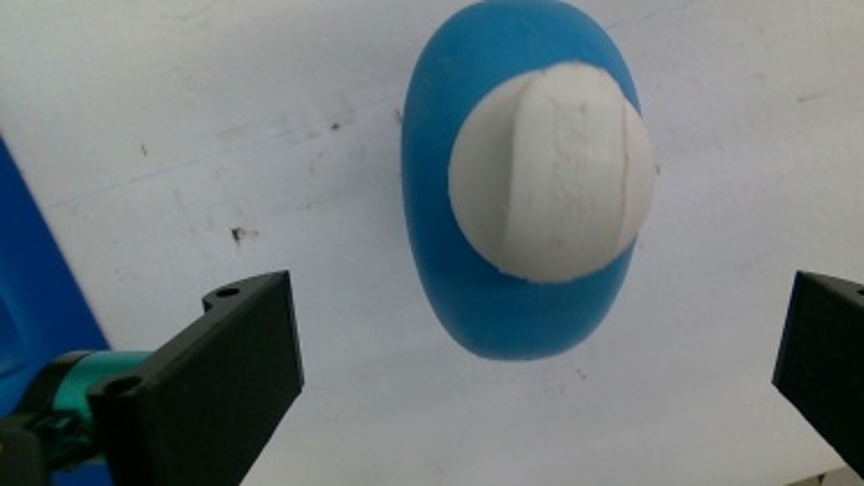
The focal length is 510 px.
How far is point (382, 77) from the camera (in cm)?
24.6
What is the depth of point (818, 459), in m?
0.324
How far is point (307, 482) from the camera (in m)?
0.299
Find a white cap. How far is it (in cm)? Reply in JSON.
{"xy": [551, 173], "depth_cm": 7.1}
